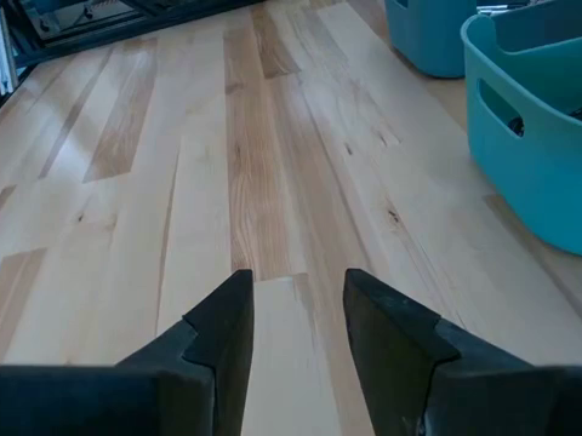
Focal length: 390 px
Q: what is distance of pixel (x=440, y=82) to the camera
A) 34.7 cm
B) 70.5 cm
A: A)
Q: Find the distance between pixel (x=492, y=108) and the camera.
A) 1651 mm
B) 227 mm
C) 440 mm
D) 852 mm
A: B)
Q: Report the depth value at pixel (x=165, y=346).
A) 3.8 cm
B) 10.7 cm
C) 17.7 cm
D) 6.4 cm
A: D)
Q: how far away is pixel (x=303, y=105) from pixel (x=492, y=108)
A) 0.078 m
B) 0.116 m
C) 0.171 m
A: C)
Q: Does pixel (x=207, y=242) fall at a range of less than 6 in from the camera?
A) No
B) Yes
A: A)
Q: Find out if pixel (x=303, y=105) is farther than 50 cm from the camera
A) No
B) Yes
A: A)
